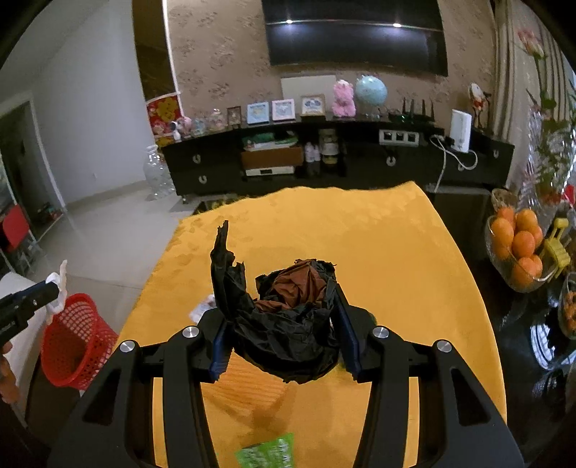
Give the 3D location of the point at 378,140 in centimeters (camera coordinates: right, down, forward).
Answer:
(48.7, -50.7, 102.5)

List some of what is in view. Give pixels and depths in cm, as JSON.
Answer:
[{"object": "yellow table", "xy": [378, 252], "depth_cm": 32.7}, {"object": "crumpled black bag", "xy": [284, 324], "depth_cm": 8.7}]

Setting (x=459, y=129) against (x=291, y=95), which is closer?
(x=459, y=129)

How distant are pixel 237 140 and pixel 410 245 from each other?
3.610ft

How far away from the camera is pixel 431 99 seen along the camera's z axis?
113.4 cm

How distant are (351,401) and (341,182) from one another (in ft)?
3.67

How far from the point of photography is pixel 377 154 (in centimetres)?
102.7

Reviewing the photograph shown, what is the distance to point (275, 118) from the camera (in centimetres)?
107.9

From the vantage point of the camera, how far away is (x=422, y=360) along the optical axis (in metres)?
0.06

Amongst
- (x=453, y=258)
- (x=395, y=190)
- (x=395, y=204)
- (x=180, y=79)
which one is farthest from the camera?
(x=180, y=79)

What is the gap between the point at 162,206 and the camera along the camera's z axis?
4.737 ft

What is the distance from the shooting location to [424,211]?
1.269ft

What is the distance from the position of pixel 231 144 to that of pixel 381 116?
861 mm

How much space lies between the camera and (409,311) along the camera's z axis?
23.6 centimetres

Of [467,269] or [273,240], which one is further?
[273,240]

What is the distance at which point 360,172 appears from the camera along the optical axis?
1104 mm

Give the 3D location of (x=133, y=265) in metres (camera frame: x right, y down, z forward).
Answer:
(-0.817, 0.151, 0.976)

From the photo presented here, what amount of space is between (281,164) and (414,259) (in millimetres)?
1063
